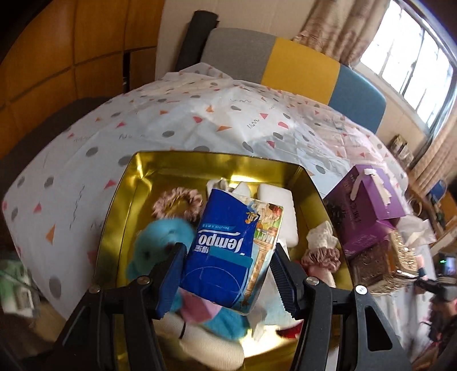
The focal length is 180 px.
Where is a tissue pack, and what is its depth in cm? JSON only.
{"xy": [232, 249], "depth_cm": 9.9}
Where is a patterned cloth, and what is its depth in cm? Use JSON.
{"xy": [122, 125], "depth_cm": 35.3}
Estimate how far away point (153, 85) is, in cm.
61.5
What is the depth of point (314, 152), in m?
0.45
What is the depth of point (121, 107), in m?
0.43
